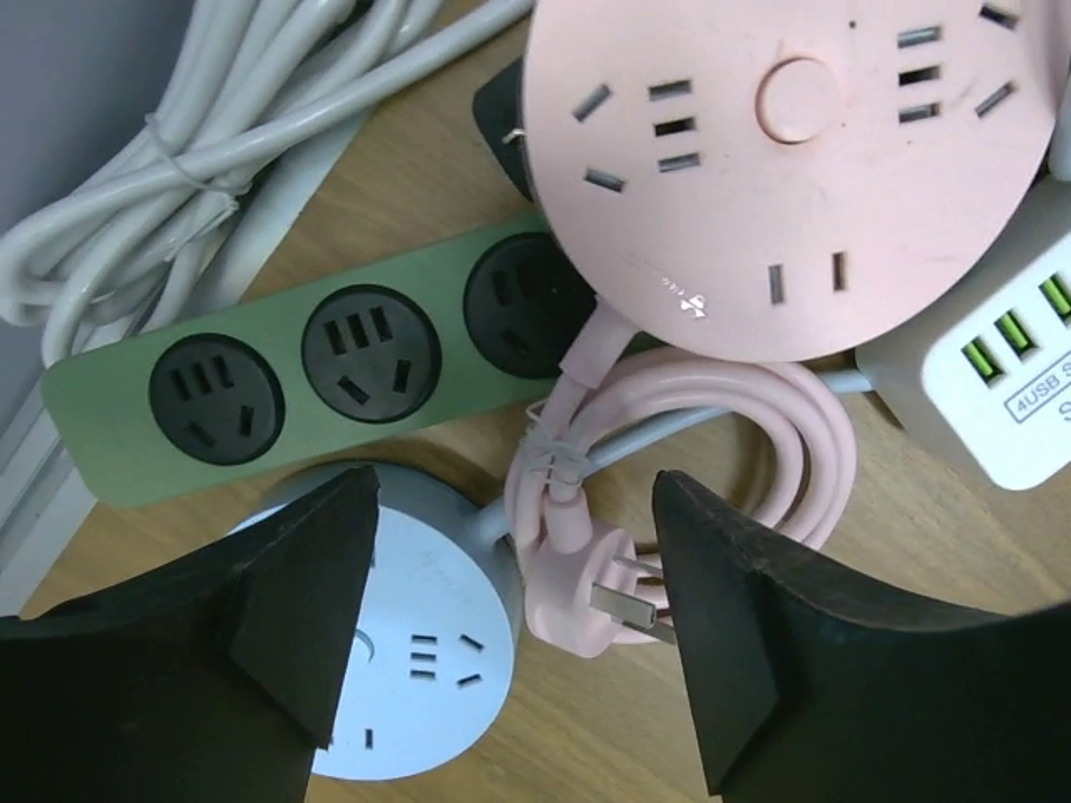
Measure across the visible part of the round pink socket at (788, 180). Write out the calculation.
Physical size: about 9.1 cm
Edge pixels: (532, 180), (1030, 180)
Size in the image = 1030 - 532 = 498 px
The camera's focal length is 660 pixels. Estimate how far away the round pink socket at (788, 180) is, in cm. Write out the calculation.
Distance from the camera = focal length * physical size / size in the image = 660 * 9.1 / 498 = 12.1 cm
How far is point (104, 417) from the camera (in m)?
0.180
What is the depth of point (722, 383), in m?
0.159
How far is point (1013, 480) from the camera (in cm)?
16.0
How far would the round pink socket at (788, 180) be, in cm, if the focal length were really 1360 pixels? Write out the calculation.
Distance from the camera = focal length * physical size / size in the image = 1360 * 9.1 / 498 = 24.9 cm
